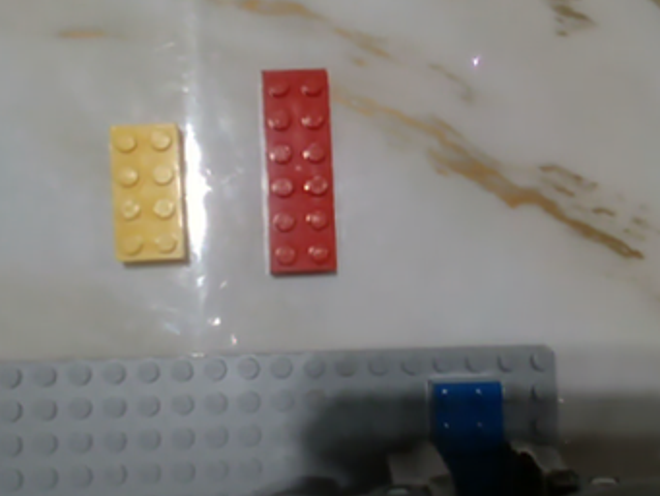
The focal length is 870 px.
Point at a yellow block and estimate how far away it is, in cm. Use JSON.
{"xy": [146, 157], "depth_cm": 20.7}
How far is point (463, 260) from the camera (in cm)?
21.6
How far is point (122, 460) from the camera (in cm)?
20.8
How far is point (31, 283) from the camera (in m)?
0.210
